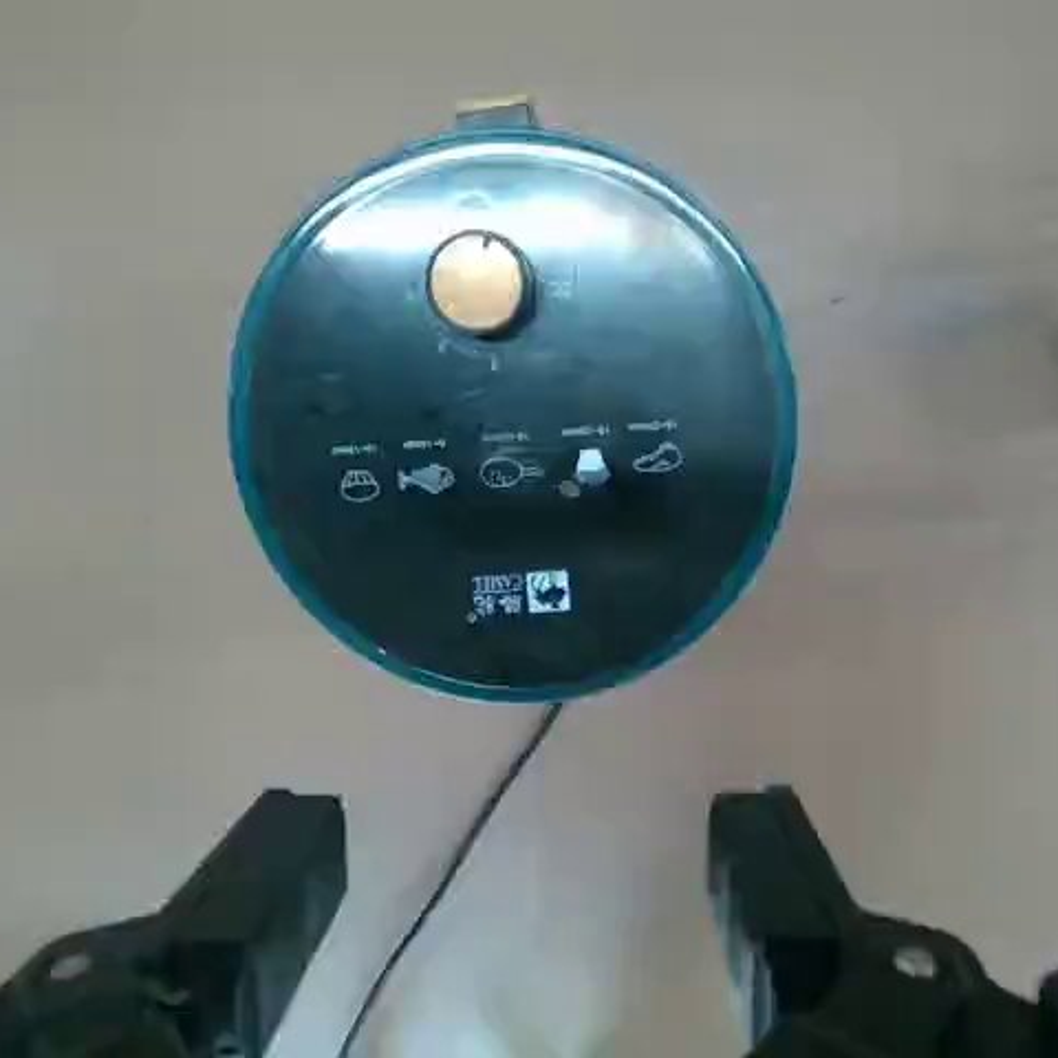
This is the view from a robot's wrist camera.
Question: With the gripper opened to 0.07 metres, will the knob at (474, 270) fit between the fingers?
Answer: yes

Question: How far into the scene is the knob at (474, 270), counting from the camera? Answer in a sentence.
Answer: The depth of the knob at (474, 270) is 0.280 metres.

